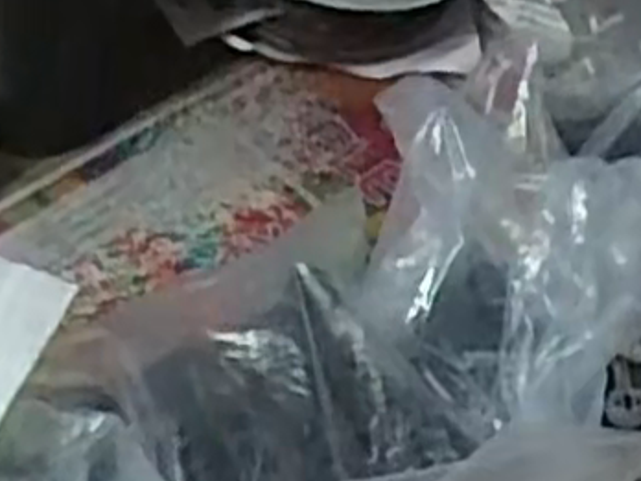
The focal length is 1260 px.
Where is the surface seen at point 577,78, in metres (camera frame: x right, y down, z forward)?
(0.112, -0.070, 0.540)

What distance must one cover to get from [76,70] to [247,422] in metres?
0.231

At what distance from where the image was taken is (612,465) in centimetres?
38.6

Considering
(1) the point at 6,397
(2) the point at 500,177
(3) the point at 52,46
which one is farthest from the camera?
(3) the point at 52,46

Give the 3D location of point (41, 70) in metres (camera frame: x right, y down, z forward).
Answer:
(-0.125, -0.076, 0.566)

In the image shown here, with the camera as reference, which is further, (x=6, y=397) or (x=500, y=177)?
(x=500, y=177)

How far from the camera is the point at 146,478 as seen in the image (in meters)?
0.368

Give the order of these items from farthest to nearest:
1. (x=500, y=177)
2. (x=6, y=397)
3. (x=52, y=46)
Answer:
(x=52, y=46)
(x=500, y=177)
(x=6, y=397)

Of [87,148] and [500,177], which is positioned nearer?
[500,177]

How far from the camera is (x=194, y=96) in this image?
601 mm

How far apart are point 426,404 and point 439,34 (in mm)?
227

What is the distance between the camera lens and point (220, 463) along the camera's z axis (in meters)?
0.399

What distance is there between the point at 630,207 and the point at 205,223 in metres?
0.190

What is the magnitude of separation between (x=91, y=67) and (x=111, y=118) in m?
0.031

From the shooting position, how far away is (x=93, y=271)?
53.0 cm

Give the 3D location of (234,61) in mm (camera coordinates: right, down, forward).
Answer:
(-42, -88, 613)

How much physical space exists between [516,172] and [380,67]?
145mm

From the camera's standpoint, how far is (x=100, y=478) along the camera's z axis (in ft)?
1.168

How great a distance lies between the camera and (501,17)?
62.1 cm

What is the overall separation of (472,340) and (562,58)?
19.4cm

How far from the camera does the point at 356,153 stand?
58.4cm

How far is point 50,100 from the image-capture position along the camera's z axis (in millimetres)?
579
